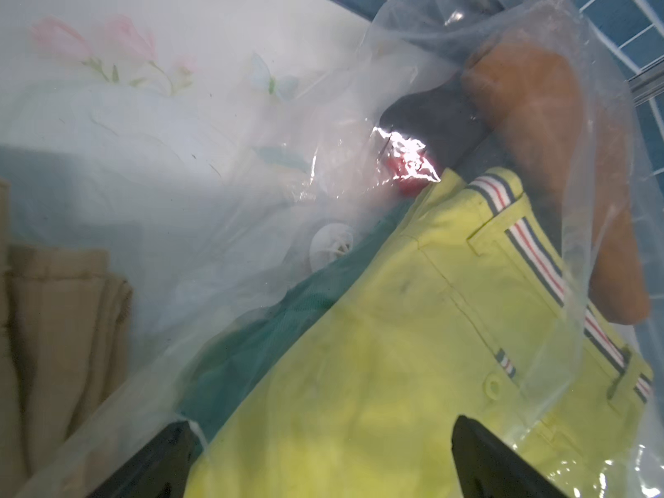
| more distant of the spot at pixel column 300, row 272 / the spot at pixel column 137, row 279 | the spot at pixel column 300, row 272 |
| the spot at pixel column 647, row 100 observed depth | 52.2 cm |
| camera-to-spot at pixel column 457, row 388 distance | 16.6 cm |
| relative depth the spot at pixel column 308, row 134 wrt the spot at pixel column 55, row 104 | 8.3 cm |
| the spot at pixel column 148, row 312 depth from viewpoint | 14.7 cm |
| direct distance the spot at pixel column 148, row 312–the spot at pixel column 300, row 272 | 9.4 cm |
